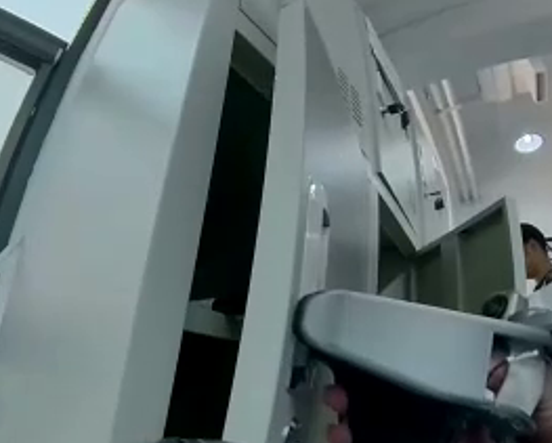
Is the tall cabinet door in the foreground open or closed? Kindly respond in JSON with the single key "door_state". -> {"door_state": "open"}
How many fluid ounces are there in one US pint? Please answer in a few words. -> 16 US fluid ounces.
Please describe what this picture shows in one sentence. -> The picture shows a tilted, low view of pale metal lockers with some doors open, a grey-white rounded object in the foreground, and part of a person at the right edge.
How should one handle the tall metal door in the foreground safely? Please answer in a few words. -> Move it slowly, keeping fingers clear of the edges.
Please tell me the depth of the surface at column 110, row 376 as seen from the camera. Report lengths in metres. -> 0.126
Is the surface at column 114, row 402 more than 0.09 m from where the picture was taken? Answer yes or no. -> Yes
Tell me how far into the scene the lockers at column 141, row 179 sits, measured from the camera. Report lengths in metres. -> 0.181
Say how far the lockers at column 141, row 179 is from the surface at column 238, row 80. Report lengths in metres. -> 0.160
